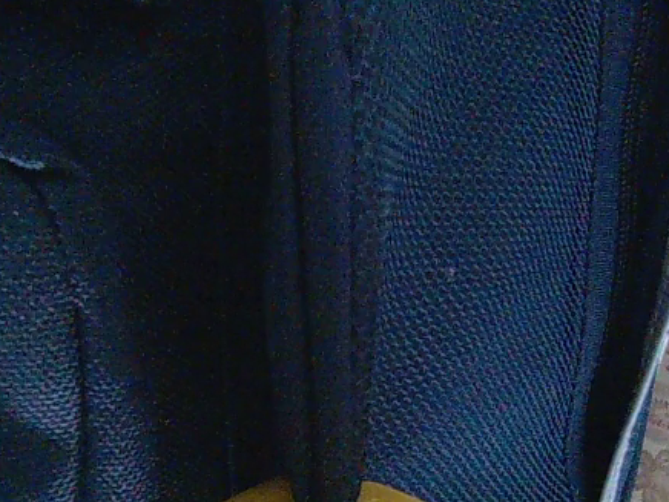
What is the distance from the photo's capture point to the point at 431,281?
0.105 m

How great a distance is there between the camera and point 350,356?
72 mm

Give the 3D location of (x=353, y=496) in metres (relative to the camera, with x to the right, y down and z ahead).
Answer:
(0.002, 0.030, 0.071)

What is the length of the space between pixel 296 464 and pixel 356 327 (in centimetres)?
1.9

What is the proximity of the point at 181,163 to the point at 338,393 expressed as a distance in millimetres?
51

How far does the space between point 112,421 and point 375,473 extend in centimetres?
4.7

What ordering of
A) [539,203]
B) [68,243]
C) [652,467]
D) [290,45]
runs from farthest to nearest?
[652,467] > [539,203] > [68,243] > [290,45]

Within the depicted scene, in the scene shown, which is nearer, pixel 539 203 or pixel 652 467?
pixel 539 203

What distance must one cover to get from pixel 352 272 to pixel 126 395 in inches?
2.09

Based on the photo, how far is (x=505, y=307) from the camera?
0.376 feet

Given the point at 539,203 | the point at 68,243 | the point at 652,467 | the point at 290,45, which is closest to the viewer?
the point at 290,45

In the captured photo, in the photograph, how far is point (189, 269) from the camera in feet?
0.337

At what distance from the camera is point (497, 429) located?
115 millimetres

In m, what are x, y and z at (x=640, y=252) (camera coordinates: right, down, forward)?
(0.068, 0.000, 0.134)

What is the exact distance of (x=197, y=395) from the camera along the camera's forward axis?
0.346 feet

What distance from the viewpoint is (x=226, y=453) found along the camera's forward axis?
10.6cm

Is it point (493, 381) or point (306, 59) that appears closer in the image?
point (306, 59)

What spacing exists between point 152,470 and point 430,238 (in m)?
0.064

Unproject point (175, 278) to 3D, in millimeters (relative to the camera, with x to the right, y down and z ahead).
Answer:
(-28, 5, 103)

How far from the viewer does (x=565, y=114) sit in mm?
118

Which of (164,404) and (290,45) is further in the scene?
(164,404)

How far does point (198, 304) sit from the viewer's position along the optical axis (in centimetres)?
10.4
